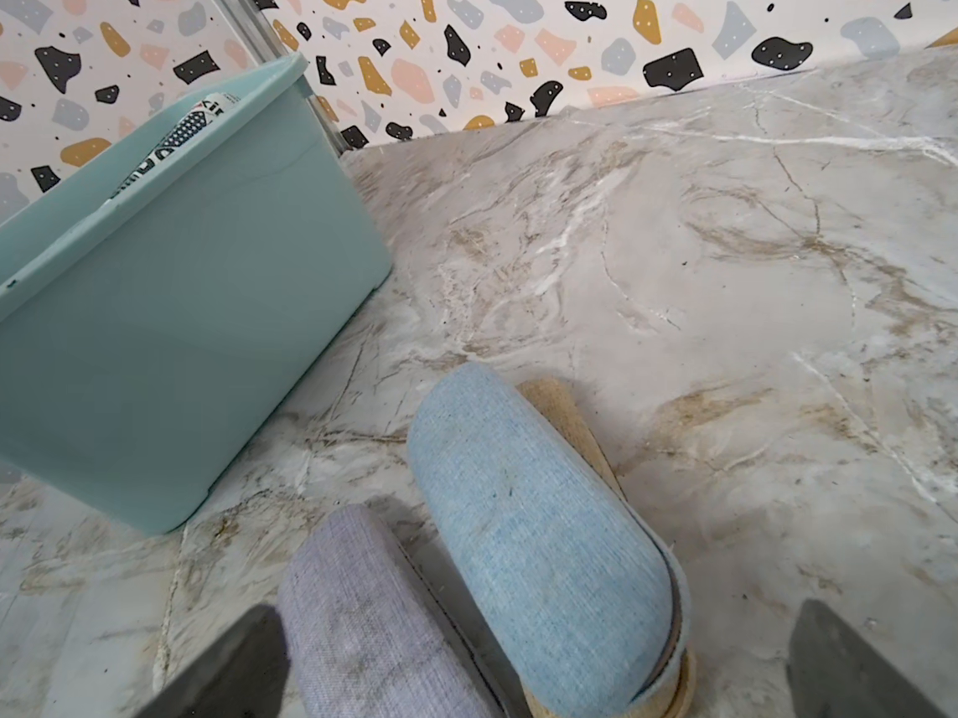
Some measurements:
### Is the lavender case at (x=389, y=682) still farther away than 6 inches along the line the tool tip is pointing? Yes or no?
no

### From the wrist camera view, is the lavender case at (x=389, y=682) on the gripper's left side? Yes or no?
yes

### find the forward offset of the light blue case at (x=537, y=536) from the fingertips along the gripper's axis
0.079 meters ahead.

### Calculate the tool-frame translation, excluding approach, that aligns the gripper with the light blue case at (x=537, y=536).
The gripper should go 0.001 meters to the left and 0.064 meters down.

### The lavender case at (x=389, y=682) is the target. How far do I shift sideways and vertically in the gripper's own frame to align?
Aligning the claw with the lavender case at (x=389, y=682) in gripper coordinates takes 0.057 meters to the left and 0.123 meters down.

